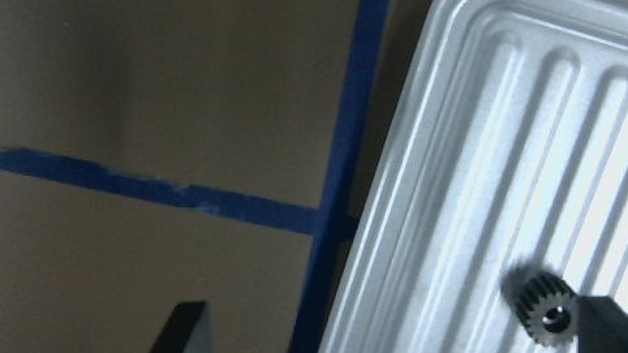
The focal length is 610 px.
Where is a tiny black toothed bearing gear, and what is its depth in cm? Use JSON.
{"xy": [546, 300], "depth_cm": 20.6}
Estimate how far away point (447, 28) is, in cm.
20.4
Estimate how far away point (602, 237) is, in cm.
21.4
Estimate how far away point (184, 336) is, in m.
0.13
